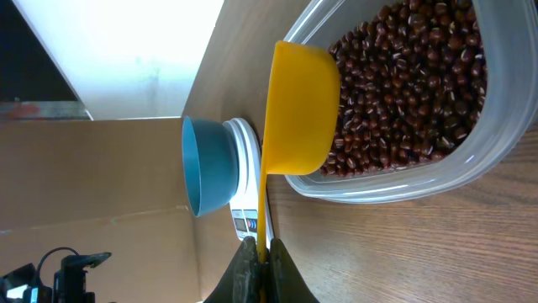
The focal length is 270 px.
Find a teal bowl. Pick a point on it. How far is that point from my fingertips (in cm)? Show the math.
Where the fingertips would meet: at (266, 251), depth ≈ 9.5 cm
Teal bowl: at (208, 143), depth ≈ 40.0 cm
Ahead = object depth − fingertip depth = 40.0 − 9.5 = 30.5 cm
Right of the fingertips ≈ -8.5 cm
Down from the fingertips ≈ -4.6 cm
Straight-line distance = √(ahead² + right² + down²) = √(30.5² + (-8.5)² + (-4.6)²) = 32.0 cm
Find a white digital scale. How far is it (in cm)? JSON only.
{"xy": [244, 202], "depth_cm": 46.5}
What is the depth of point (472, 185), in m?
0.159
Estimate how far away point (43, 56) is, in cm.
68.9
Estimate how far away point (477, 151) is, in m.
0.090
